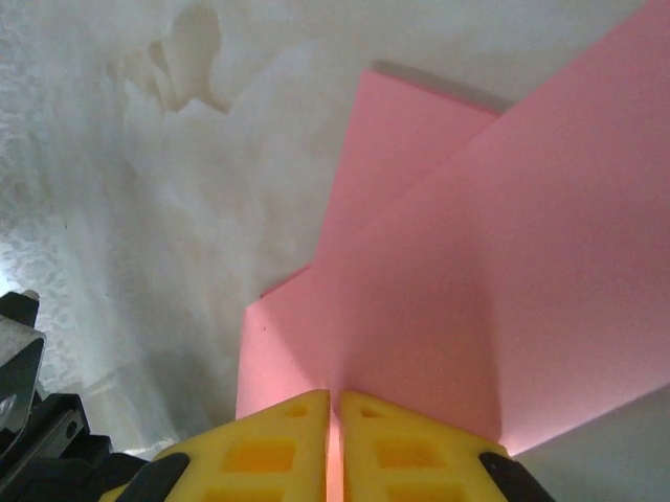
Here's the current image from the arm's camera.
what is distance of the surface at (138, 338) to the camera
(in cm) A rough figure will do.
18

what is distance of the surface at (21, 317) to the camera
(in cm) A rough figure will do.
11

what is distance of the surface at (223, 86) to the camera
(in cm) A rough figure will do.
10

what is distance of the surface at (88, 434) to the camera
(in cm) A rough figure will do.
17

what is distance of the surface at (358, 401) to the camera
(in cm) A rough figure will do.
8

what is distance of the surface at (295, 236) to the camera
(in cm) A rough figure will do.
10

